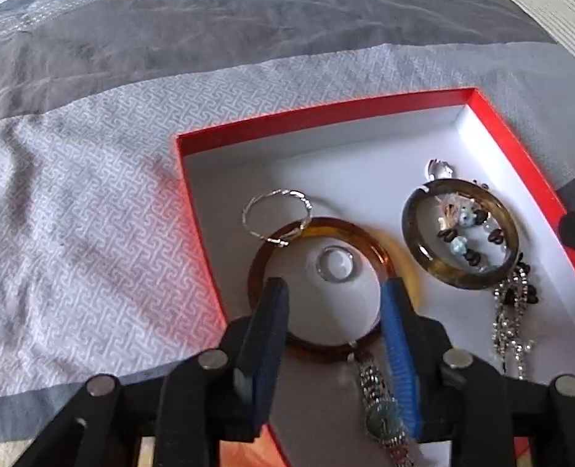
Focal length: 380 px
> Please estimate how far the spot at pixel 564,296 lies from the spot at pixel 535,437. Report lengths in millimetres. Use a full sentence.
Taking depth into account, the spot at pixel 564,296 and the spot at pixel 535,437 are 190 millimetres apart.
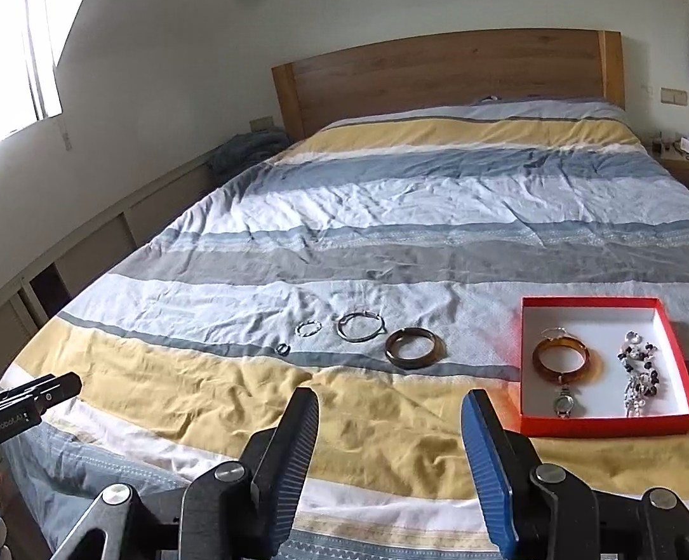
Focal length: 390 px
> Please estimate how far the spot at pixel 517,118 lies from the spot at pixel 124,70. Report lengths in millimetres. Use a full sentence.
Taking depth into account, the spot at pixel 517,118 and the spot at pixel 124,70 are 1864 millimetres apart.
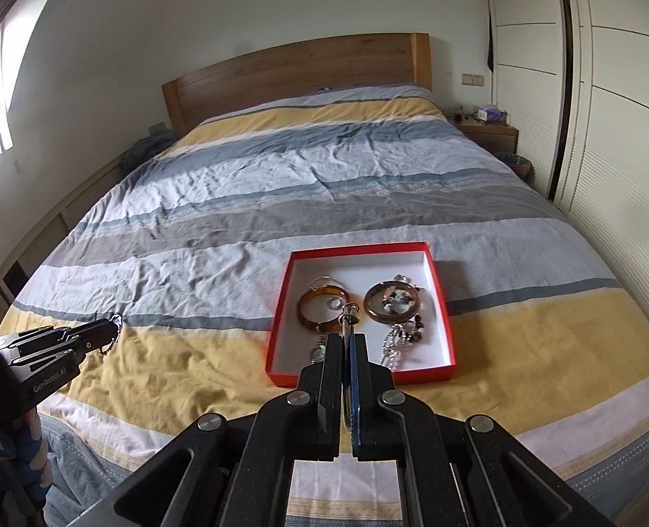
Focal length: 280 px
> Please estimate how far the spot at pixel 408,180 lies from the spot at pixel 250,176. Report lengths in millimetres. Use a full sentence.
Taking depth into account, the spot at pixel 408,180 and the spot at pixel 250,176 are 485 millimetres apart.
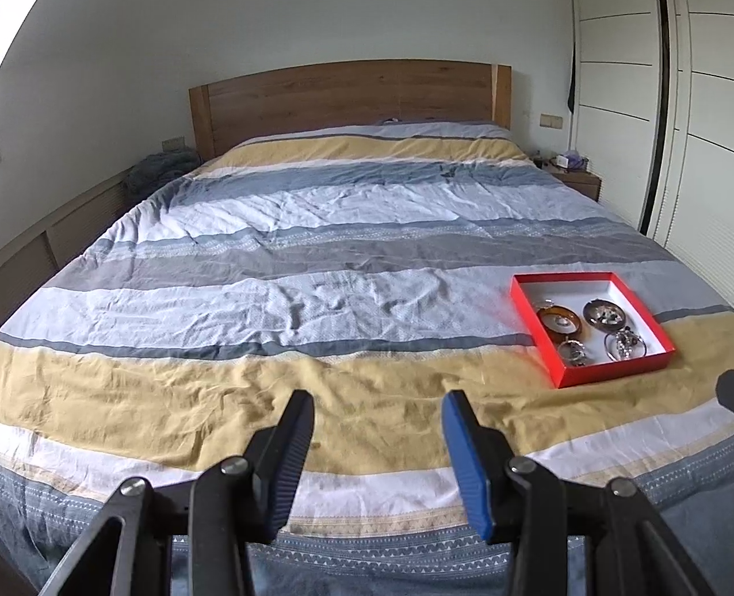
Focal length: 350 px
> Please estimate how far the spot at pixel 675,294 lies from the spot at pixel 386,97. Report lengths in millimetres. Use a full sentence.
Taking depth into account, the spot at pixel 675,294 and the spot at pixel 386,97 are 1721 millimetres apart.
